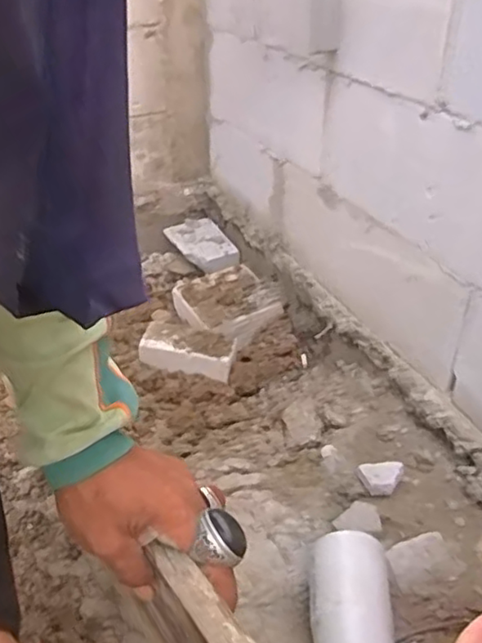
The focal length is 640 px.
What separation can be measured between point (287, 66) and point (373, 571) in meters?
1.000

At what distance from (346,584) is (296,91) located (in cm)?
98.8

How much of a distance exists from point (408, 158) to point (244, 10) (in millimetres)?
611

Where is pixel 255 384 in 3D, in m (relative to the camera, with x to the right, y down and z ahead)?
(0.030, 0.136, 1.365)

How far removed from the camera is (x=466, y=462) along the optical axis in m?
0.951

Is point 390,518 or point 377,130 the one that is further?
point 377,130

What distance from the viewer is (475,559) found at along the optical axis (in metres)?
0.858

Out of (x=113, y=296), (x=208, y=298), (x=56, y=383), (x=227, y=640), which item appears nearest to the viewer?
(x=113, y=296)

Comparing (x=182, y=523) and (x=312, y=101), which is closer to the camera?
(x=182, y=523)

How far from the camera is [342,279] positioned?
1.217 meters

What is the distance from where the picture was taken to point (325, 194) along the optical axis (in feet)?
4.033

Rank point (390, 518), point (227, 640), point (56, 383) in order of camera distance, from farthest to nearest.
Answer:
point (390, 518) → point (56, 383) → point (227, 640)

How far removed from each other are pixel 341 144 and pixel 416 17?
0.264m

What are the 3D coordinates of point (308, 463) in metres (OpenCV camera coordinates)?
(0.107, 0.229, 1.021)

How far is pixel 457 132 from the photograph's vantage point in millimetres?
878

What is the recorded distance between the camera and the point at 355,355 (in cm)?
119.2

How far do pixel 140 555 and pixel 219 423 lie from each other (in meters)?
0.846

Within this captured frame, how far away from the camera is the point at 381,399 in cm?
111.4

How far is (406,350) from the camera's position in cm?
108.2

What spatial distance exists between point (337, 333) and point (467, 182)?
0.421m

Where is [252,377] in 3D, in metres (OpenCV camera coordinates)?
(0.023, 0.123, 1.374)

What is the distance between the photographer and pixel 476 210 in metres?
0.873

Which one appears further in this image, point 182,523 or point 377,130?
point 377,130
